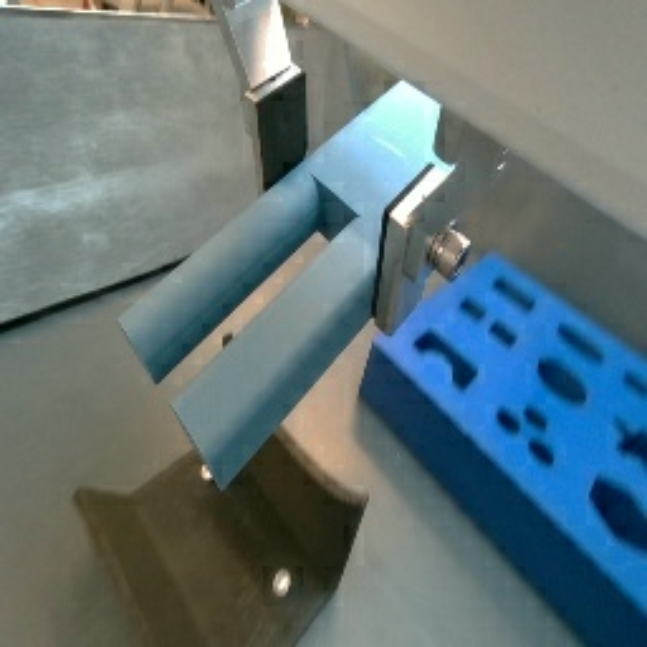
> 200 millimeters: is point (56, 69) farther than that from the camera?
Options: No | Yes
Yes
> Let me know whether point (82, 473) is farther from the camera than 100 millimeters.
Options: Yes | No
Yes
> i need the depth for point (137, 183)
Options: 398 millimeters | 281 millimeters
398 millimeters
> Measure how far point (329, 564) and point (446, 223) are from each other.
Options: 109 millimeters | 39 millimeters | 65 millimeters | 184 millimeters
184 millimeters
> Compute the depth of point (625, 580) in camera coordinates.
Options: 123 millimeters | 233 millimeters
233 millimeters
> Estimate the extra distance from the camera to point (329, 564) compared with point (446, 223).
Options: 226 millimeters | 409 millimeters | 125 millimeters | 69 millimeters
125 millimeters
